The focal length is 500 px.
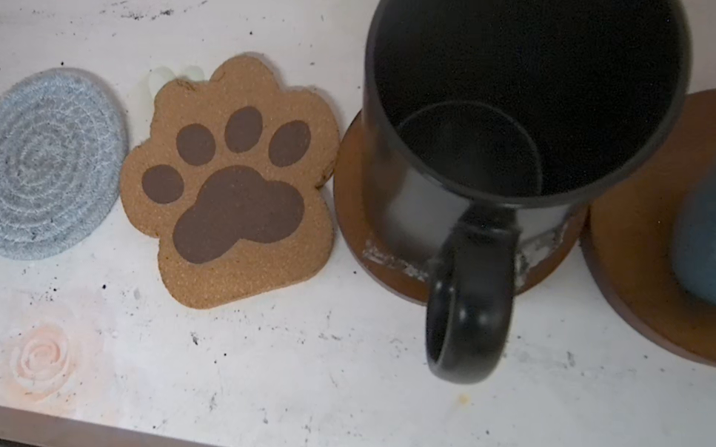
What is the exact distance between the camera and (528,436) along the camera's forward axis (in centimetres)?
22.8

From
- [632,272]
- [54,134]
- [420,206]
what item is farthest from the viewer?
[54,134]

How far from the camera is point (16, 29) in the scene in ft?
0.930

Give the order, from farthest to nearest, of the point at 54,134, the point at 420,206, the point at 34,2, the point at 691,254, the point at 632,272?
1. the point at 34,2
2. the point at 54,134
3. the point at 632,272
4. the point at 691,254
5. the point at 420,206

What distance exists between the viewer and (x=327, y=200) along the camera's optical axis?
25.4 centimetres

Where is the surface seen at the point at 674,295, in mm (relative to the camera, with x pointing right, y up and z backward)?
(122, -29, -234)

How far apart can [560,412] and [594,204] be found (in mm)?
84

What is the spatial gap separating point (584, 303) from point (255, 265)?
0.146 meters

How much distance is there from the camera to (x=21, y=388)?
0.743ft

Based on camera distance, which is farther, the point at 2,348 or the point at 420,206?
the point at 2,348

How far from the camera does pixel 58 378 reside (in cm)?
22.8

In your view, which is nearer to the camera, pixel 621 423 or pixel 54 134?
pixel 621 423

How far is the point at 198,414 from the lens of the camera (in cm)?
22.5

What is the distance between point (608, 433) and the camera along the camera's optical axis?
0.751 ft

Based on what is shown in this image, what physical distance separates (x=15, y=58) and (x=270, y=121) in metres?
0.173

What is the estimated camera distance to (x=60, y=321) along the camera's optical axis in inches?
9.30

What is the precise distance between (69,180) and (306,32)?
15.1 cm

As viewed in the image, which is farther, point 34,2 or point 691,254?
point 34,2

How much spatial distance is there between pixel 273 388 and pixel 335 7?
192 mm

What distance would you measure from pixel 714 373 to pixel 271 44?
245mm

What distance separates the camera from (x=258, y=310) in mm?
239

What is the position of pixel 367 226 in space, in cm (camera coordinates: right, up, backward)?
(0.2, -0.2, -23.9)

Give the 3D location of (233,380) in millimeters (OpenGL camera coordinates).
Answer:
(-61, -72, -230)
